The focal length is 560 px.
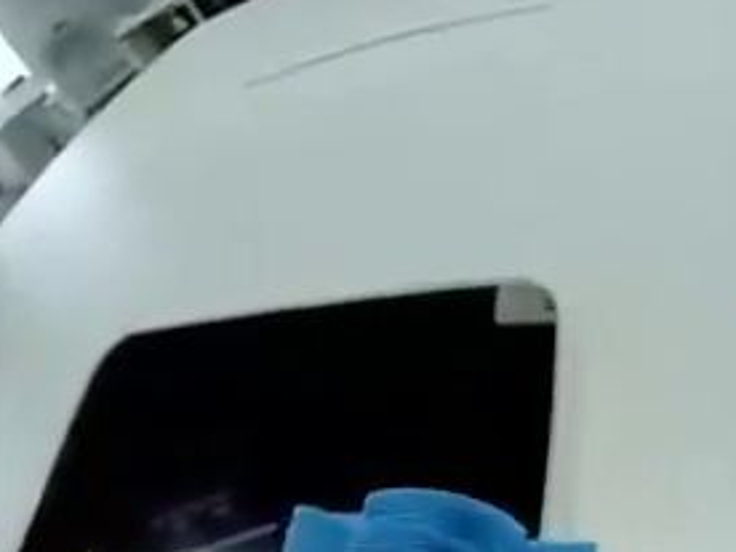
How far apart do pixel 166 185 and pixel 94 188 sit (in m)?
0.170

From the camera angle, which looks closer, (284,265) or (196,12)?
(284,265)

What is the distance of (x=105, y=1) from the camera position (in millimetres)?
5049

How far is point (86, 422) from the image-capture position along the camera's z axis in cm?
24.5

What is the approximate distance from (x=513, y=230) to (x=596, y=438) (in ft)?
0.327

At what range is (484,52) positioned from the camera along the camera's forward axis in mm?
372

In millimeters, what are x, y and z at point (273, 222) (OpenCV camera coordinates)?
(-51, -30, 304)

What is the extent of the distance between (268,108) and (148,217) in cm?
13.4

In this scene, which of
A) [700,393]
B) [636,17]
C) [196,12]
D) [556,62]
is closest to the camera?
[700,393]

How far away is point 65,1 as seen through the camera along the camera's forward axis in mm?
4773

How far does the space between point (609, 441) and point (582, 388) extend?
20 mm

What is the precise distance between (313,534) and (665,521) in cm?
9.1

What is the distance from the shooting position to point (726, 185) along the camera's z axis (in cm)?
19.6

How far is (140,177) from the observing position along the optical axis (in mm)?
483

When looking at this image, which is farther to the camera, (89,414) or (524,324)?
(89,414)

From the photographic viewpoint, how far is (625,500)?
128 millimetres

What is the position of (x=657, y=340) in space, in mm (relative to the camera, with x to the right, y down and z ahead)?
(90, 16, 159)

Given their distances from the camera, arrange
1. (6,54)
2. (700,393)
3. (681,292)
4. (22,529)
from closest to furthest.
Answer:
(700,393) → (681,292) → (22,529) → (6,54)

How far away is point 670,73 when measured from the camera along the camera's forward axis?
0.273 m

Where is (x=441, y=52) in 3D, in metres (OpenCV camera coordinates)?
(0.052, -0.172, 0.399)

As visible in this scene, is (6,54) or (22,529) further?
(6,54)

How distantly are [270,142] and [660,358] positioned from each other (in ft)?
1.014

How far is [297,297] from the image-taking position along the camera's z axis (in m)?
0.246
